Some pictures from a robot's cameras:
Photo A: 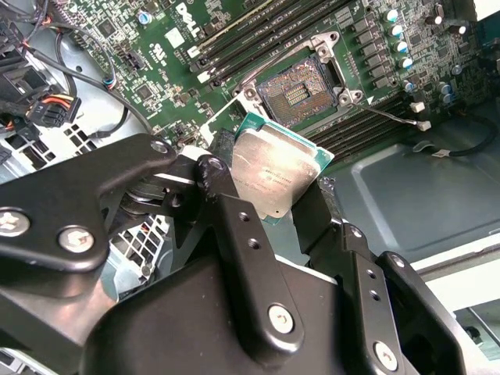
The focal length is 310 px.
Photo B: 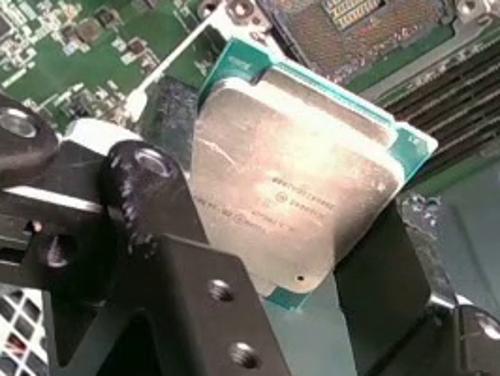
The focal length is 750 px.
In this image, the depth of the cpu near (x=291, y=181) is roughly 144 millimetres.
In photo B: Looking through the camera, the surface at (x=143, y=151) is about 121 millimetres away.
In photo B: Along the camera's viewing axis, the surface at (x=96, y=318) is 105 millimetres out.
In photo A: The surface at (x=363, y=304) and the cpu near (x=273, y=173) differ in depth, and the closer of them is the surface at (x=363, y=304).
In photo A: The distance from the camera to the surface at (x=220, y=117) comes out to 297 millimetres.
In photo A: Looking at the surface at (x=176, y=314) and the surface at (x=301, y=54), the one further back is the surface at (x=301, y=54).
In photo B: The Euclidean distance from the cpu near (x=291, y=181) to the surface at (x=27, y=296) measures 256 millimetres.
